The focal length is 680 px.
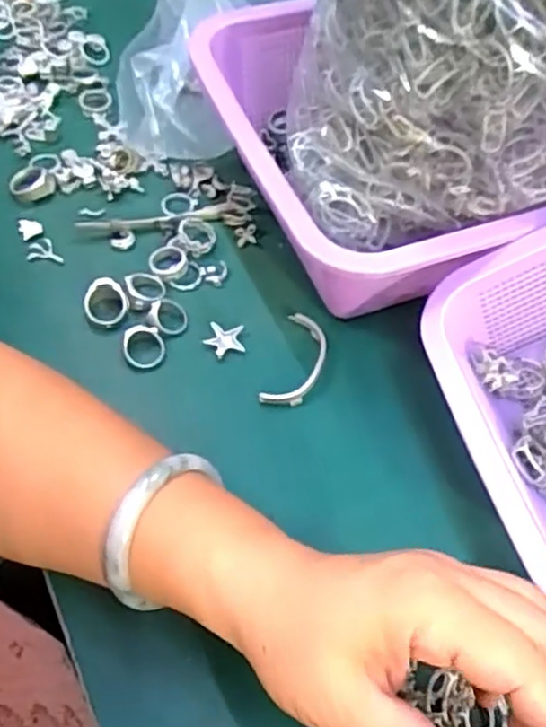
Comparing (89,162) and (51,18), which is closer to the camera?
(89,162)

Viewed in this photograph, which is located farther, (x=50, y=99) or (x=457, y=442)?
(x=50, y=99)

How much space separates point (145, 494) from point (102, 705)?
0.11 meters

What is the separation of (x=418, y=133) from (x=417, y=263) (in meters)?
0.06

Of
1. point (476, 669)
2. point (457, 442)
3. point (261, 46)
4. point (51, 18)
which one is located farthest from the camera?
point (51, 18)

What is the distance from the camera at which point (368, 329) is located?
0.42m

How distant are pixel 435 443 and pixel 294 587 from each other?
181 millimetres

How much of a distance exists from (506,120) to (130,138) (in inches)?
10.54

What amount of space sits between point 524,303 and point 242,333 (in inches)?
6.24

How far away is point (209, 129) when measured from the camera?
49.9 cm

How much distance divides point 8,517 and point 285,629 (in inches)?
5.11

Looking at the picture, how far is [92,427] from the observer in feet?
0.95

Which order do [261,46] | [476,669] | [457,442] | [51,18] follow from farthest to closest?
[51,18] > [261,46] > [457,442] > [476,669]

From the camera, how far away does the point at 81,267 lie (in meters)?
0.43

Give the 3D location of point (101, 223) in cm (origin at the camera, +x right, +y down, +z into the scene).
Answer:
(-10.7, -8.4, 44.4)

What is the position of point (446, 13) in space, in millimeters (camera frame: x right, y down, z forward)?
(71, -140, 299)

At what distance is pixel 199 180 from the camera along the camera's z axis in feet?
1.55

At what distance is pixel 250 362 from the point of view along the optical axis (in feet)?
1.30

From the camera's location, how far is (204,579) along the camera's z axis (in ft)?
0.79

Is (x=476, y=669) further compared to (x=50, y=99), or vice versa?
(x=50, y=99)

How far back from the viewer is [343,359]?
0.40 m

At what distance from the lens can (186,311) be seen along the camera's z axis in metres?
0.41

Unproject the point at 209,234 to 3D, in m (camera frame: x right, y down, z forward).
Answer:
(-0.040, -0.078, 0.445)
